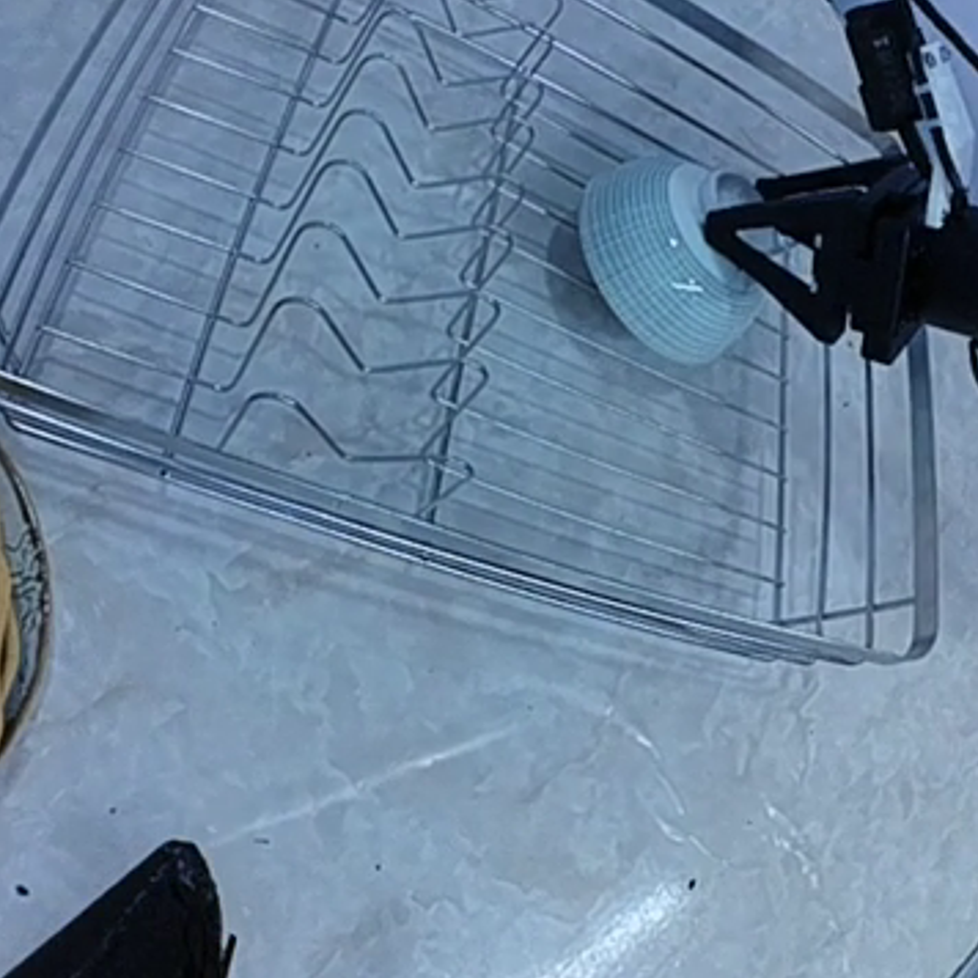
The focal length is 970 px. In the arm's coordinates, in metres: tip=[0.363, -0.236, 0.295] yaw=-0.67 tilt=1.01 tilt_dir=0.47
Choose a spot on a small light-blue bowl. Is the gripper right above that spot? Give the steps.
Small light-blue bowl: at (666, 262)
Where the gripper would land: (175, 831)
Offset right in the picture ~ 0.173 m
Offset up in the picture ~ 0.248 m
Picture right, in the arm's axes = (cos(yaw), sin(yaw)) = (cos(-0.67), sin(-0.67)) = (0.784, -0.621)
Picture up, in the arm's axes = (-sin(yaw), cos(yaw)) = (0.621, 0.784)
Move = offset right * picture right + offset up * picture up = 0.173 * (0.784, -0.621) + 0.248 * (0.621, 0.784) = (0.290, 0.087) m
Goal = tip + move = (0.363, -0.236) + (0.290, 0.087) = (0.653, -0.149) m
Distance to move = sqrt(0.290**2 + 0.087**2) = 0.303 m
Lined up (within 0.02 m)? 0.303 >= 0.02, so no
